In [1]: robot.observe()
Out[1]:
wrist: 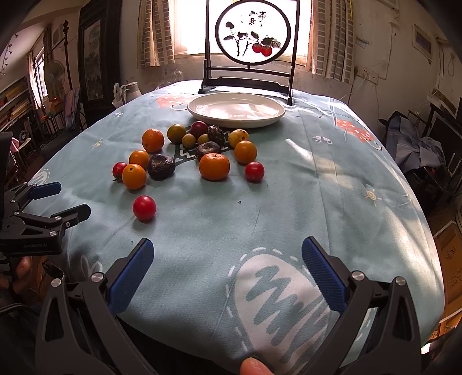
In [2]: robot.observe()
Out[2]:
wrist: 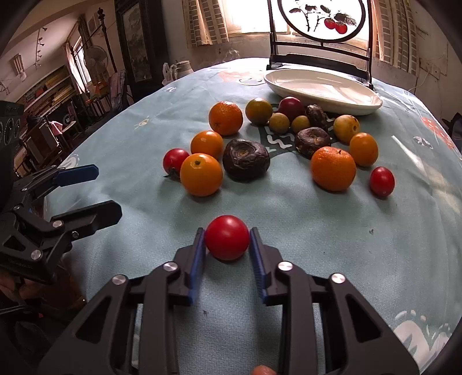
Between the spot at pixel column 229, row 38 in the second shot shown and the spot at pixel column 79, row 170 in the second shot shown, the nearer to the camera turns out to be the spot at pixel column 79, row 170 in the second shot shown.
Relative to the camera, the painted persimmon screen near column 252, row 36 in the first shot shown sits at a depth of 48.0 centimetres.
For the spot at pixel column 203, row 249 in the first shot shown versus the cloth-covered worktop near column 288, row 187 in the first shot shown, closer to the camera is the spot at pixel column 203, row 249 in the first shot shown.
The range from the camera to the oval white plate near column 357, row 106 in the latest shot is 19.3 centimetres.
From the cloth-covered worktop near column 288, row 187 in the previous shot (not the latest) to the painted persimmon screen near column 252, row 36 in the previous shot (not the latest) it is 61.5 centimetres.
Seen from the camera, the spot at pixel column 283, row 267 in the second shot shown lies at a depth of 7.5 centimetres.
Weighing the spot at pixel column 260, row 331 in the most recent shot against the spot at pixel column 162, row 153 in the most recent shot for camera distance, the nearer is the spot at pixel column 260, row 331 in the most recent shot.
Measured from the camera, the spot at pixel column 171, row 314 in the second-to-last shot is 11.5 centimetres away.
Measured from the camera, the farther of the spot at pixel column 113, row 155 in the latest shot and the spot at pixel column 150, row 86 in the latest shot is the spot at pixel column 150, row 86 in the latest shot.
